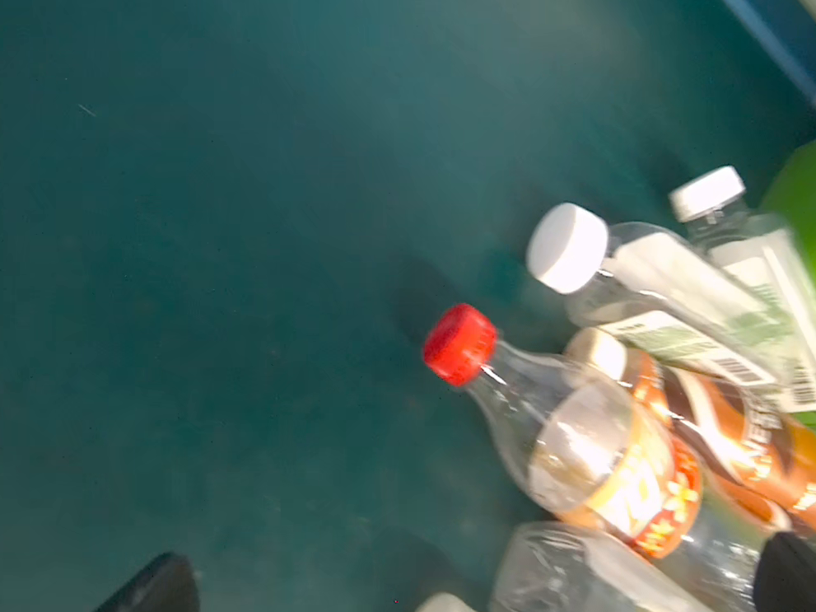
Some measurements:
If the white-capped bottle near [749, 241] should be pushed away from the white cap near [568, 245], do the fingers go on its left or right side in the camera image?
A. left
B. right
Answer: A.
Which direction would be a mistaken instruction for sliding from the white cap near [568, 245] over to the white-capped bottle near [749, 241] in this image, right or left?
A. right
B. left
Answer: B.
